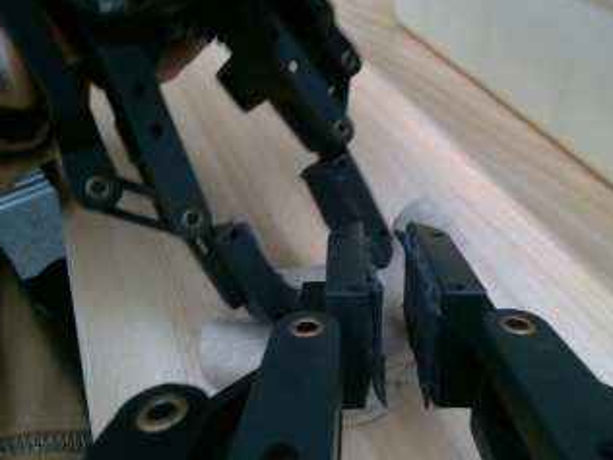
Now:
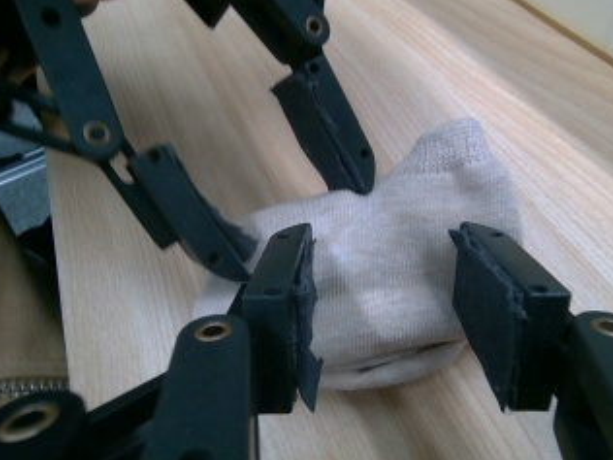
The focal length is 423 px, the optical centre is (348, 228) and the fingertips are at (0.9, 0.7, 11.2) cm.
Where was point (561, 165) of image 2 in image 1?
[515, 235]
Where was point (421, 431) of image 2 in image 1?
out of view
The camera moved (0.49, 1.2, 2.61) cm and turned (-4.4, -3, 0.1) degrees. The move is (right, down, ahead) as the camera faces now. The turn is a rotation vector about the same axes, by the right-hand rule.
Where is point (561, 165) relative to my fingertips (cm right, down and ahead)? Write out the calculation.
Same point in image 1: (515, 235)
Lens distortion: small
Corrected for the turn = (515, 235) rotated by (4.4, 3, -0.1) degrees = (541, 202)
Parallax in y = 202 − 165 = 37 px
Pixels from centre = 202 − 228 = -26 px
Depth = (focal length × move down − pixels from centre × move ahead) ÷ parallax = (423 × 1.2 − (-26) × 2.61) ÷ 37 = (507.6 − (-67.86)) ÷ 37 = 575.46 ÷ 37 = 15.6 cm
Right of the camera = (x − centre x) × depth ÷ focal length = (561 − 348) × 15.6 ÷ 423 = 7.9 cm
Down from the camera = (y − centre y) × depth ÷ focal length = (165 − 228) × 15.6 ÷ 423 = -2.3 cm
From the fingertips = (right, down, depth) − fingertips = (7.9, -2.3, 15.6) − (0.9, 0.7, 11.2) = (7.0, -3.0, 4.4) cm
Is that point where the fingertips would close? no
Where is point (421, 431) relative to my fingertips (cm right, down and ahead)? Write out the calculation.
Same point in image 1: out of view, so can't triangulate
Depth by eye ≈ 10.9 cm
Right of the camera = (x − centre x) × depth ÷ focal length = (421 − 348) × 10.9 ÷ 423 = 1.9 cm
Down from the camera = (y − centre y) × depth ÷ focal length = (431 − 228) × 10.9 ÷ 423 = 5.2 cm
From the fingertips = (right, down, depth) − fingertips = (1.9, 5.2, 10.9) − (0.9, 0.7, 11.2) = (1.0, 4.5, -0.3) cm
Is that point where the fingertips would close? no
